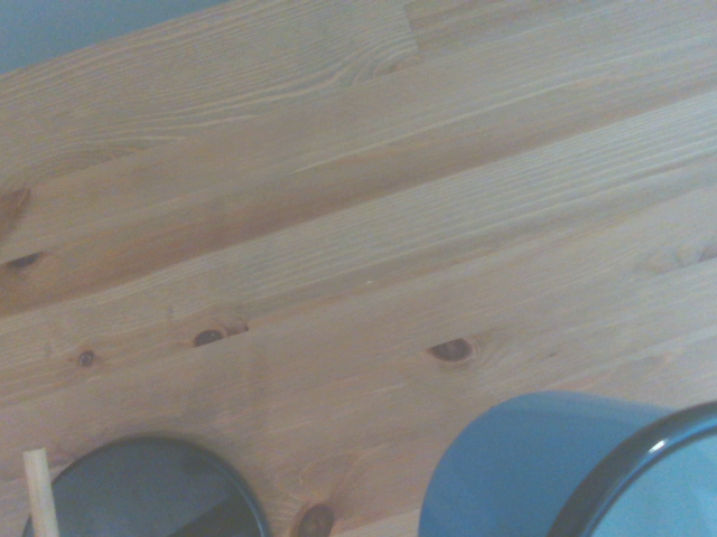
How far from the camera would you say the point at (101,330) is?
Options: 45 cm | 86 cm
45 cm
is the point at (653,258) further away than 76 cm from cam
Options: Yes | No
No
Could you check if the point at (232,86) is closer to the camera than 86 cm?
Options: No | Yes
Yes
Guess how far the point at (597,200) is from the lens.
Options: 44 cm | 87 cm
44 cm
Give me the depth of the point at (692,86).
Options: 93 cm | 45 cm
45 cm
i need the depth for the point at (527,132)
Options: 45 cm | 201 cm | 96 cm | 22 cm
45 cm
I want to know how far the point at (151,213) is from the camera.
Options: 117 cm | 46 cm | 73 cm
46 cm
